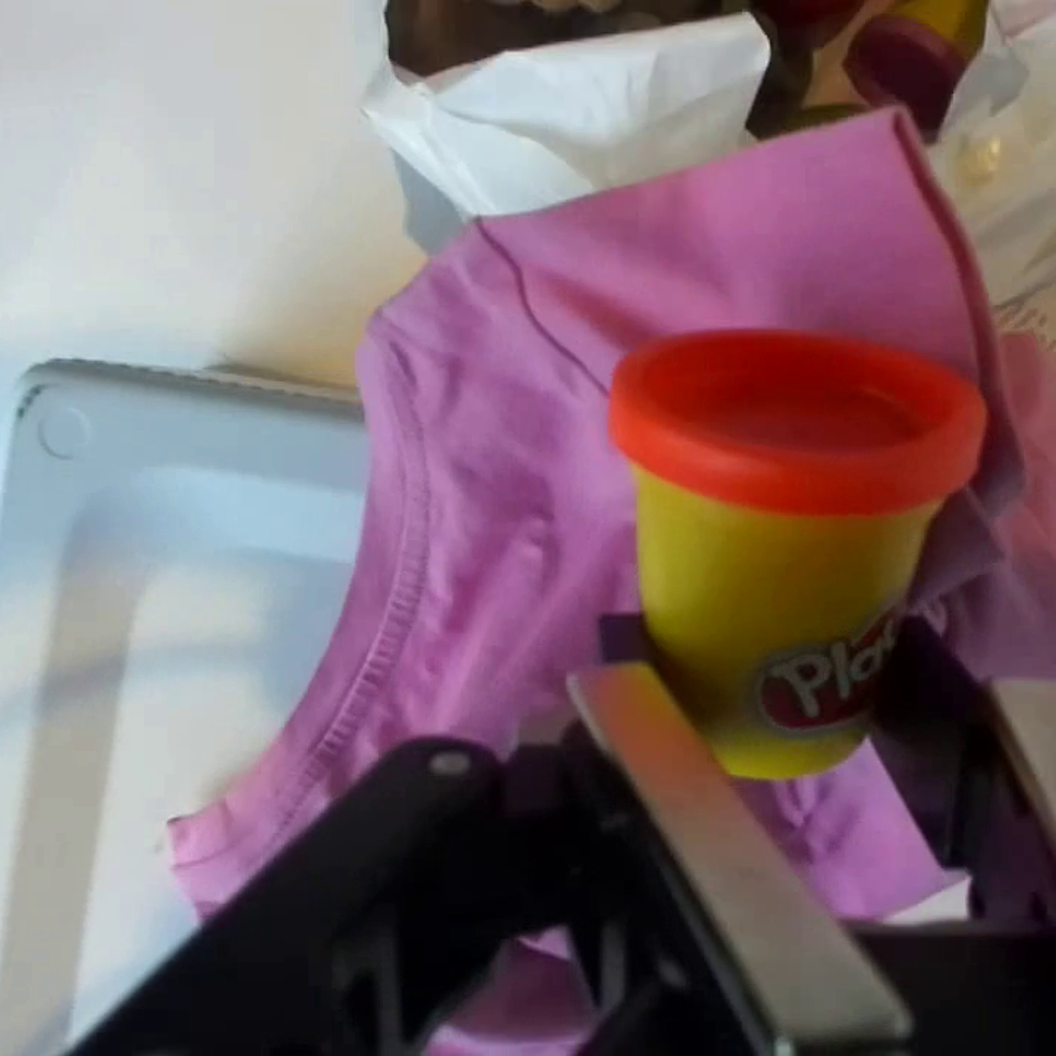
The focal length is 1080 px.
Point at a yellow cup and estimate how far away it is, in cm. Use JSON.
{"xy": [759, 569], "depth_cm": 13.7}
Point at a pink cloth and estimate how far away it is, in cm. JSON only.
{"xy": [1039, 610], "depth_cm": 16.8}
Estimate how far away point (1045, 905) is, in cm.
10.4
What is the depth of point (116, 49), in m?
0.437
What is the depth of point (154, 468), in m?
0.293
